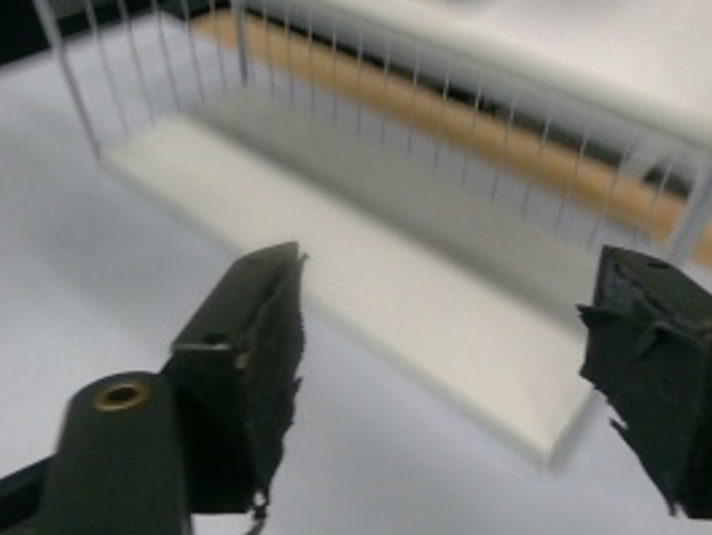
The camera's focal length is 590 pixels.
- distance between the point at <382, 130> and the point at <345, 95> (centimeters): 7.5
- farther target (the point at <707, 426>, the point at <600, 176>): point at <600, 176>
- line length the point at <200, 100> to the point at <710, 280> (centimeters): 44.1
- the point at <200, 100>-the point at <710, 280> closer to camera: point at <710, 280>
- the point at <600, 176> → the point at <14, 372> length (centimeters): 43.0
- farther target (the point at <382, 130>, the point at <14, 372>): point at <382, 130>
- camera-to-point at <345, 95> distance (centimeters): 54.1
